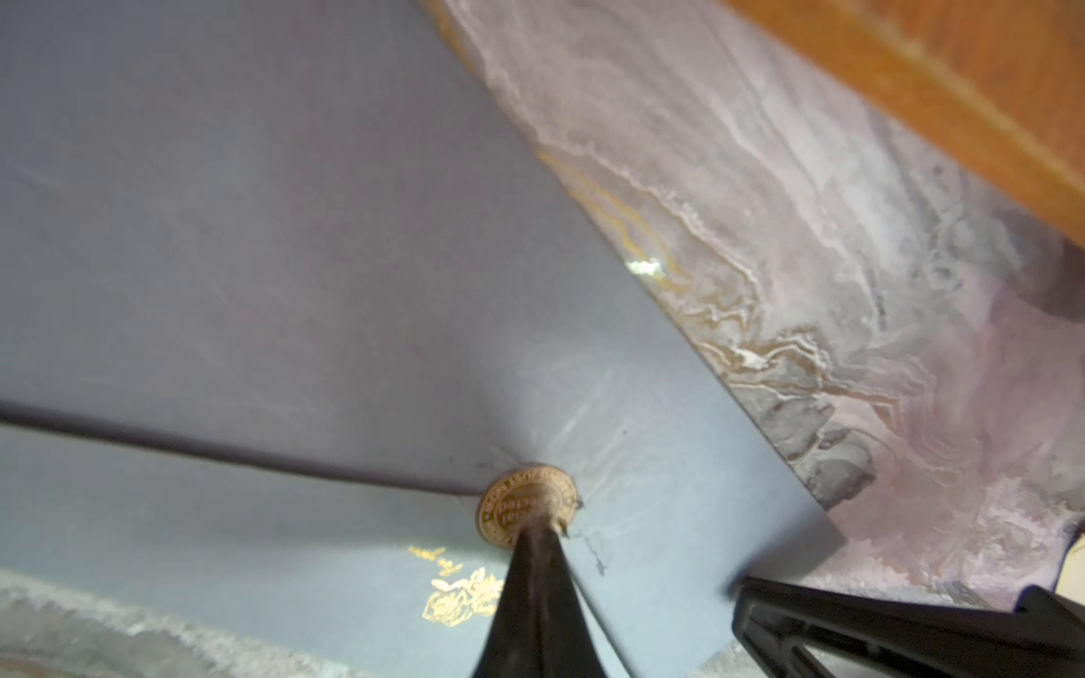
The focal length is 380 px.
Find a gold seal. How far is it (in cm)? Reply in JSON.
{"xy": [525, 505], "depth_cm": 9.1}
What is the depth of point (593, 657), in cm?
6.0
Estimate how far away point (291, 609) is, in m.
0.087
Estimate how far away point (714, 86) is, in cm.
6.5
